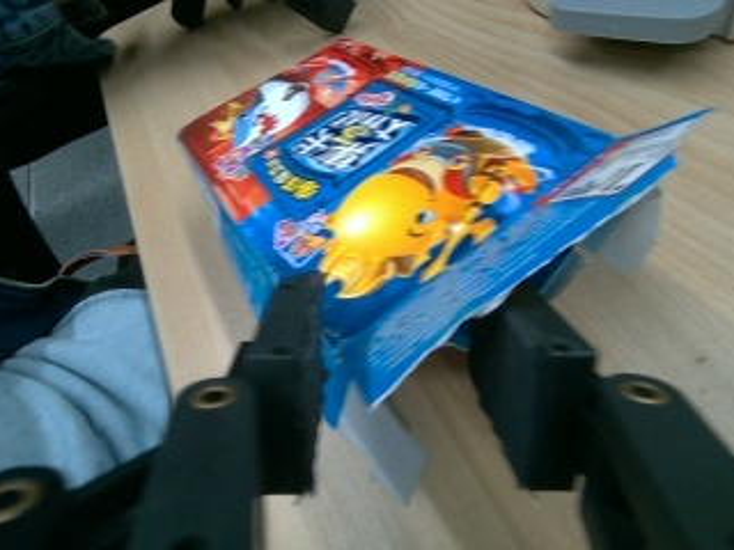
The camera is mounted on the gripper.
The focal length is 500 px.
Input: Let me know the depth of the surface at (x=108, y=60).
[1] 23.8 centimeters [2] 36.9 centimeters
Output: [2] 36.9 centimeters
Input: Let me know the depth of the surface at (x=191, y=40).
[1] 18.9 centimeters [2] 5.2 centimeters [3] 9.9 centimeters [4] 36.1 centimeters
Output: [4] 36.1 centimeters
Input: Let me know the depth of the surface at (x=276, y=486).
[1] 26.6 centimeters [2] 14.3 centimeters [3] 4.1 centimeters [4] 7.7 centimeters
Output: [4] 7.7 centimeters
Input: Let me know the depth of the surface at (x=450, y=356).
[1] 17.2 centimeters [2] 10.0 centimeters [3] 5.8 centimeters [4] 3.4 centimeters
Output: [1] 17.2 centimeters
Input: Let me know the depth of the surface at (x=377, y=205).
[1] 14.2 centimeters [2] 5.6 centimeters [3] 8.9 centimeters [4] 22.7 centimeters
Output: [1] 14.2 centimeters
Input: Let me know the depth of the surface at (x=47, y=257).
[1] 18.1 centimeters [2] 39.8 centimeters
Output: [2] 39.8 centimeters
